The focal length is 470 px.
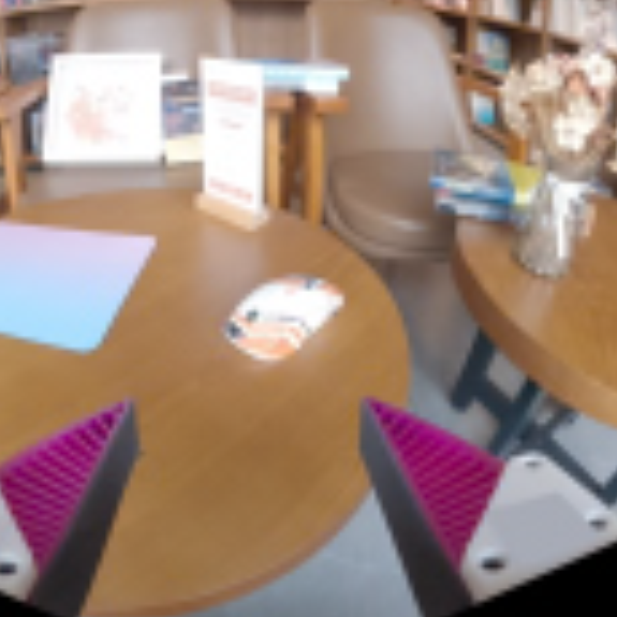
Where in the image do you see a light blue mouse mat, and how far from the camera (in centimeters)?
(40, 281), 46.2 centimeters

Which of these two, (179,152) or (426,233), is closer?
(426,233)

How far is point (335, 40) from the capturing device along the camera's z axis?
1.06 metres

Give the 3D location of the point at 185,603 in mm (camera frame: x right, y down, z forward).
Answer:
(-69, 191, 245)

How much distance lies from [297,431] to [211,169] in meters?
0.39

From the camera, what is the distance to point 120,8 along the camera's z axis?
37.32 inches

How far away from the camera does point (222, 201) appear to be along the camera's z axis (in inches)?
24.24

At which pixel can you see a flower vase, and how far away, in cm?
[576, 126], 38.7 cm

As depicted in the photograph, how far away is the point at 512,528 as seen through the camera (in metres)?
0.09

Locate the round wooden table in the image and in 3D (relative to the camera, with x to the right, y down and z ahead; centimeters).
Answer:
(190, 410), at (-9.2, 8.4, 36.5)

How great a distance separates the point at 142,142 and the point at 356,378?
0.84 meters

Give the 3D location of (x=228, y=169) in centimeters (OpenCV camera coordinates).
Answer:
(-10.3, -18.1, 58.7)

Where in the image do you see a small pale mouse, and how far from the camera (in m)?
(281, 313), 0.425 m

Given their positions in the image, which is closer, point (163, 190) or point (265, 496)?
point (265, 496)

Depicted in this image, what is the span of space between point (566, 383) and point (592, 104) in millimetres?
286

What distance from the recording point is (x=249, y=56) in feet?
6.59

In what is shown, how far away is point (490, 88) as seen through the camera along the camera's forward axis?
1169mm

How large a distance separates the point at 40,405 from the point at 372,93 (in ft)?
3.59

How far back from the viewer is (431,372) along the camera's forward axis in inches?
45.63

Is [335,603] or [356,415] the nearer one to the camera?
[356,415]

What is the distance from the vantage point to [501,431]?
0.63m
